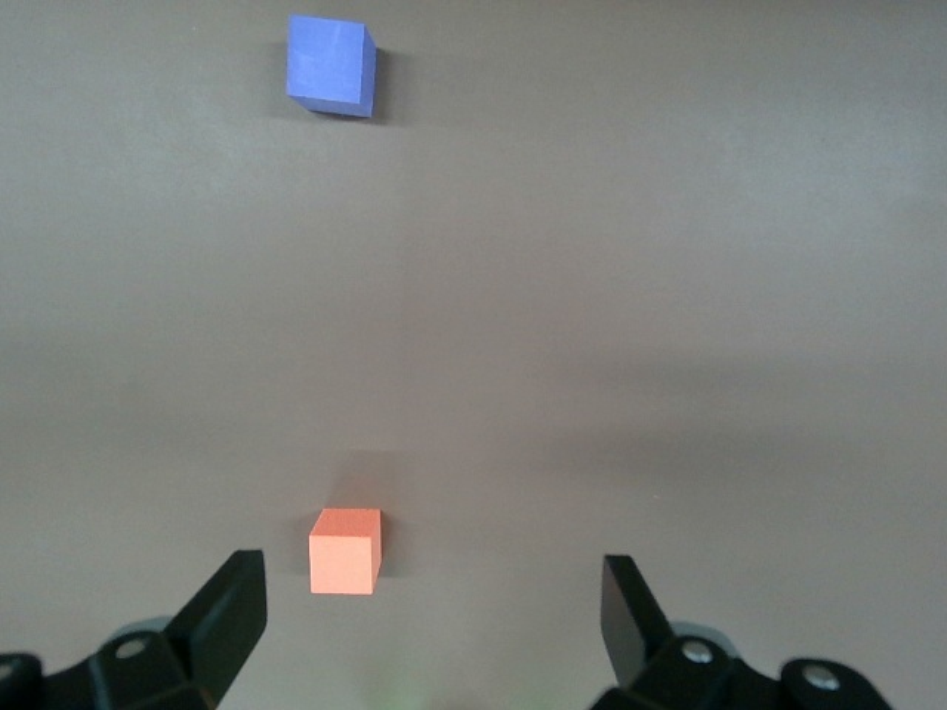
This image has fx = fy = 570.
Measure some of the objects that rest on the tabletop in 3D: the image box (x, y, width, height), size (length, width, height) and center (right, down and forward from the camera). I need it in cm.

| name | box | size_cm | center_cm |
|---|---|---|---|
| orange cube | [309, 509, 73, 86] | [6.6, 6.5, 5.7] | [-12.5, 19.6, 58.3] |

